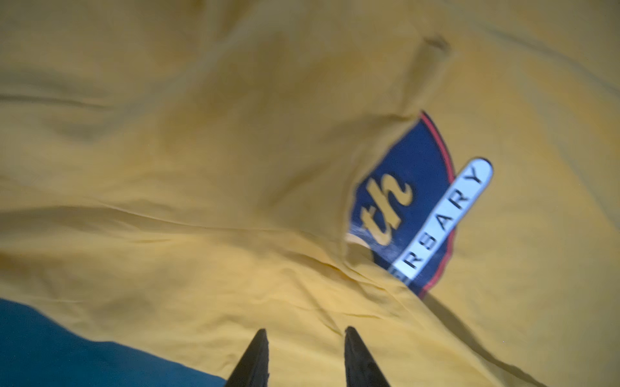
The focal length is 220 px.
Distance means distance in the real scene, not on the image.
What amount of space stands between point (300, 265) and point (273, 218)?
0.03 metres

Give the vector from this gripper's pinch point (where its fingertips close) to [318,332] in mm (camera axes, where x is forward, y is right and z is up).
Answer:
(57, 9, -34)

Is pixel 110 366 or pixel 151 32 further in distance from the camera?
pixel 110 366

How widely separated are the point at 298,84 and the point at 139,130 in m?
0.09

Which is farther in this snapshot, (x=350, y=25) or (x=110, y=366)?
(x=110, y=366)

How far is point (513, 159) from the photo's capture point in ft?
0.43

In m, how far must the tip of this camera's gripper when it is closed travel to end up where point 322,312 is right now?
0.06

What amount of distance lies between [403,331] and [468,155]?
11.9 centimetres

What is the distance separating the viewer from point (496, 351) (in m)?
0.17

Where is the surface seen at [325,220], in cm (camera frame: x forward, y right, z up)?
(13.3, 1.2, -1.0)

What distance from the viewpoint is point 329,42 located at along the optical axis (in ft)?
0.36

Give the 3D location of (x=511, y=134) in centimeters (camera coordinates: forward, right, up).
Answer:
(12.7, 12.0, 3.7)

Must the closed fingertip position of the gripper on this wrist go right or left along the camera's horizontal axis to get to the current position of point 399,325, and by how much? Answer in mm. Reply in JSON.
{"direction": "right", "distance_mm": 67}

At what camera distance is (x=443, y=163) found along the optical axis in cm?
12.8

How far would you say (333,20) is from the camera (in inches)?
4.20

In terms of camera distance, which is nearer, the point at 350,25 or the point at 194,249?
the point at 350,25

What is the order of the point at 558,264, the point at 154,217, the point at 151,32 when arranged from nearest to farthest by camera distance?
the point at 151,32 < the point at 154,217 < the point at 558,264

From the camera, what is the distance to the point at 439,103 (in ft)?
0.39

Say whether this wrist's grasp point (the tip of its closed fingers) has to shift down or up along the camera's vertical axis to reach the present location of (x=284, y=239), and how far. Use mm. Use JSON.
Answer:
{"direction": "up", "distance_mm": 30}

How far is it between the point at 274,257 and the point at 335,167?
63mm

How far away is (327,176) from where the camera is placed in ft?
0.41

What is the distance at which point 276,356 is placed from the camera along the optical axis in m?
0.15

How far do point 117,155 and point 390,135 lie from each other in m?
0.15

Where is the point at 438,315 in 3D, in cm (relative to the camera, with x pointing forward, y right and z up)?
(15.5, 9.4, -7.6)

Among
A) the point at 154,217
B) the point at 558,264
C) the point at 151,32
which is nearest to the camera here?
the point at 151,32

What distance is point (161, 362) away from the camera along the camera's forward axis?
145mm

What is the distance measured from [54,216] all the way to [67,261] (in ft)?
0.08
